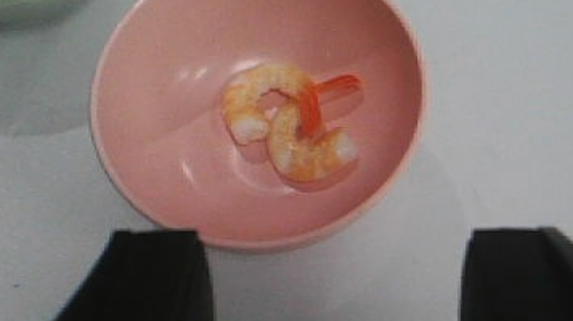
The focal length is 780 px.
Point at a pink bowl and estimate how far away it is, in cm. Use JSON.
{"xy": [243, 10], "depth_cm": 36.4}
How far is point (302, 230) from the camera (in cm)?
32.9
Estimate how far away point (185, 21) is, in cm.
35.6
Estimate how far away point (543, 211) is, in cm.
34.7
